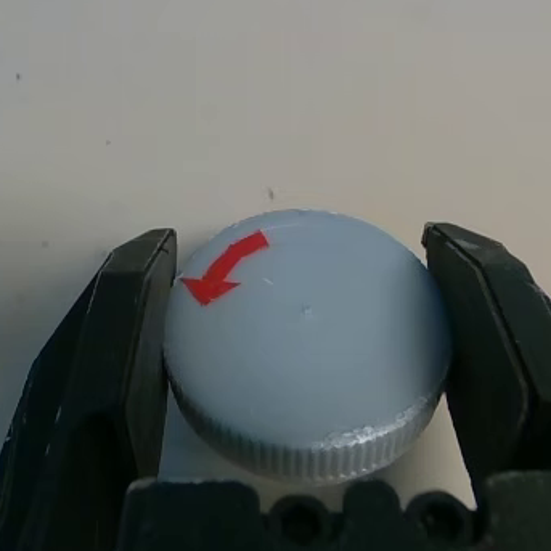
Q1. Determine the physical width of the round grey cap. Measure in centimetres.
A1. 4.8 cm.

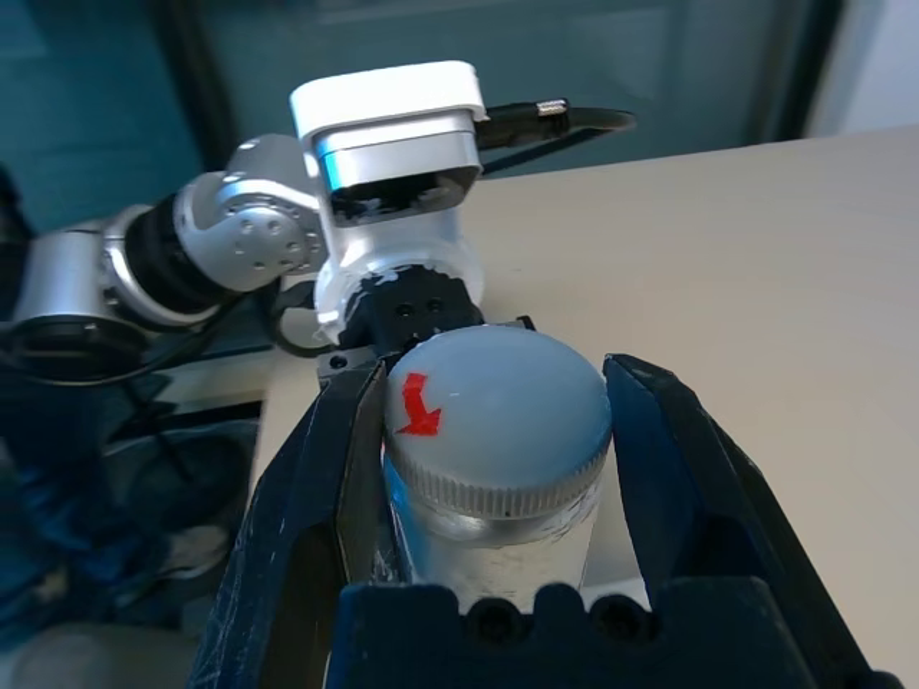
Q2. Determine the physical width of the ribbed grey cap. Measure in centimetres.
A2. 4.8 cm.

